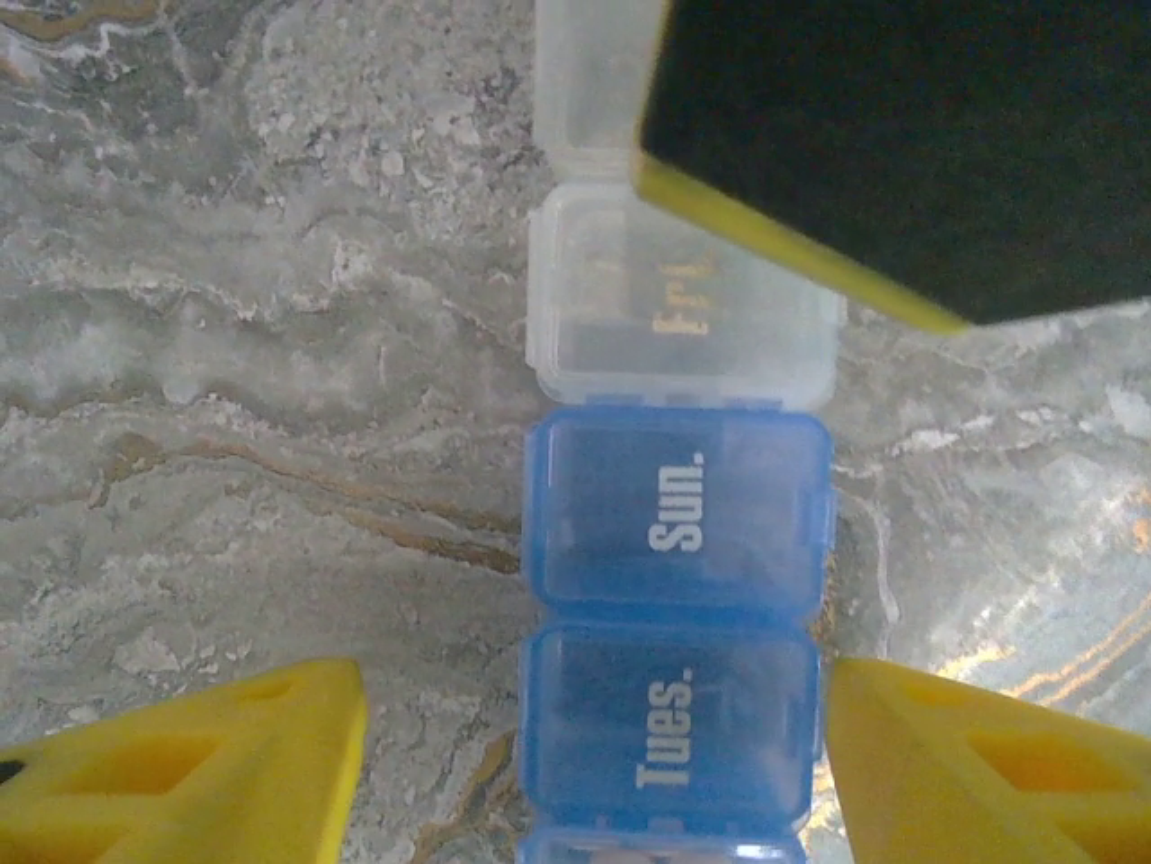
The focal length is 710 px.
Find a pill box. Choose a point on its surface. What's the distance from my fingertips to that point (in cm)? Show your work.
Where the fingertips would meet: pixel (594, 698), depth ≈ 9.3 cm
Pill box: pixel (653, 724), depth ≈ 9.2 cm
Forward = object depth - fingertip depth = 9.2 - 9.3 = -0.1 cm
Right of the fingertips ≈ 0.8 cm
Down from the fingertips ≈ 0.3 cm
Straight-line distance = √(forward² + right² + down²) = √((-0.1)² + 0.8² + 0.3²) = 0.9 cm
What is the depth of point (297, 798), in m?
0.074
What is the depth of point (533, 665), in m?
0.095
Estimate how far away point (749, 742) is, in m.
0.090
